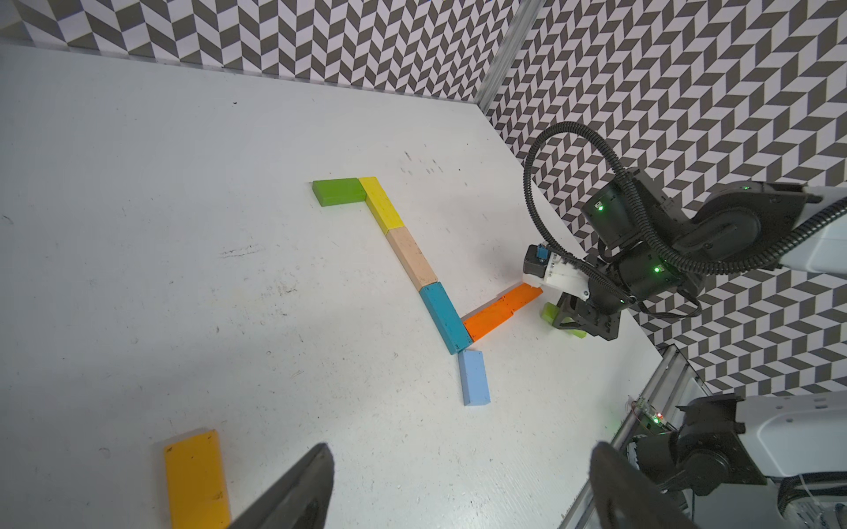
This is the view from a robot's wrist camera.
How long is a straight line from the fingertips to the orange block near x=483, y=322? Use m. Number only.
0.319
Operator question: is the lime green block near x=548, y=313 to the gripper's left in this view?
no
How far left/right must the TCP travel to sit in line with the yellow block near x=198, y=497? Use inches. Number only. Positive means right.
-6.9
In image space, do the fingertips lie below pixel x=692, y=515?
no
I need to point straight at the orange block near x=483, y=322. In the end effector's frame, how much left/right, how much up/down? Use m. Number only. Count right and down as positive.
(0.051, 0.145)
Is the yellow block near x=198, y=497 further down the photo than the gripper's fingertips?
yes
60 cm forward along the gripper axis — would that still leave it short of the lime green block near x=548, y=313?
no
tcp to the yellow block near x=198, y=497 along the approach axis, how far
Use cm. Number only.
5.9
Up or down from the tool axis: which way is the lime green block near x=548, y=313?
down
